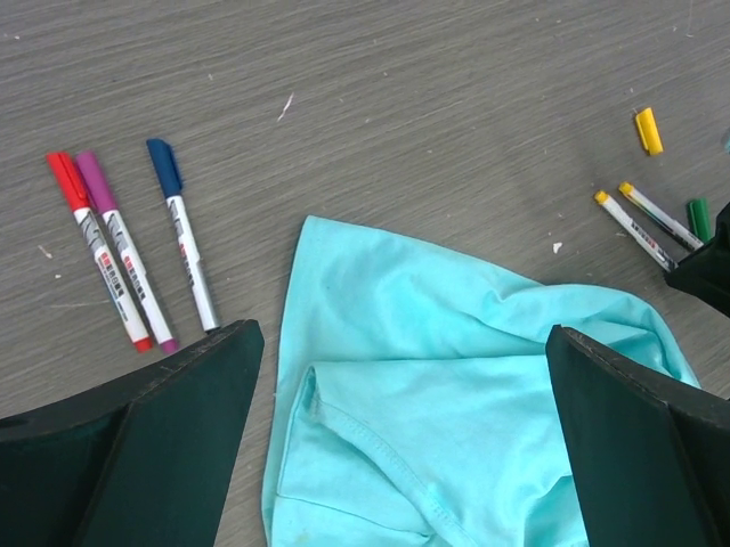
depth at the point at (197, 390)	4.2 inches
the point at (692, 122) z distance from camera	17.1 inches
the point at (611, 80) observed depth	16.7 inches
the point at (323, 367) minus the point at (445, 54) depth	-3.2 inches
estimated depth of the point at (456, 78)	15.7 inches
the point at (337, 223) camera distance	14.0 inches
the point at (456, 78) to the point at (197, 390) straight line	14.2 inches
